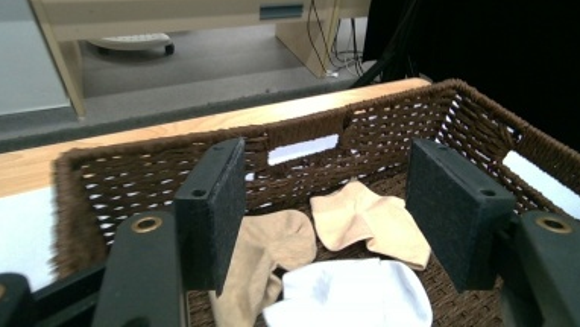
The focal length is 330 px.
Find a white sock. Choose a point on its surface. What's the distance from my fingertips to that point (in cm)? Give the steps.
Where the fingertips would meet: at (320, 166), depth ≈ 11.4 cm
White sock: at (357, 297), depth ≈ 24.1 cm
Ahead = object depth − fingertip depth = 24.1 − 11.4 = 12.7 cm
Right of the fingertips ≈ 3.9 cm
Down from the fingertips ≈ 10.5 cm
Total distance = √(ahead² + right² + down²) = √(12.7² + 3.9² + 10.5²) = 16.9 cm
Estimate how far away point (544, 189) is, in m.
0.314
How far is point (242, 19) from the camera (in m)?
1.433
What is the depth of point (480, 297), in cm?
29.3
